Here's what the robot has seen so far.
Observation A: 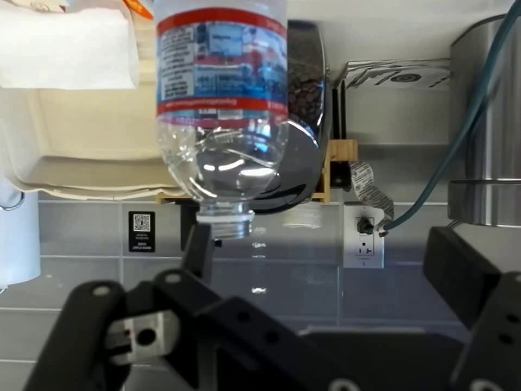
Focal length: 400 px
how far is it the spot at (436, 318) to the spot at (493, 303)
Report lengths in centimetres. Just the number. 67.0
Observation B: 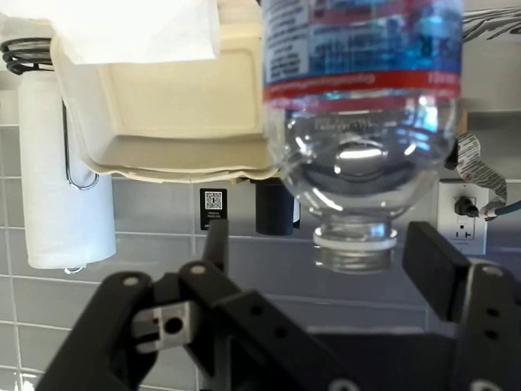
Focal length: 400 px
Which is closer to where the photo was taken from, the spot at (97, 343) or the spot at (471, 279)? spot at (97, 343)
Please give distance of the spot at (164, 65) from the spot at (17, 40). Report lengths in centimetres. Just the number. 26.7
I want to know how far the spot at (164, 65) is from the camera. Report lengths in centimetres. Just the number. 40.4
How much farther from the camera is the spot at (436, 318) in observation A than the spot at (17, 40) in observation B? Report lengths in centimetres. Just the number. 17.4
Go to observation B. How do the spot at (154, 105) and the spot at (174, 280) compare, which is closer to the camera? spot at (174, 280)
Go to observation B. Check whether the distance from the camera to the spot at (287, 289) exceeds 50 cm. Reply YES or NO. YES.
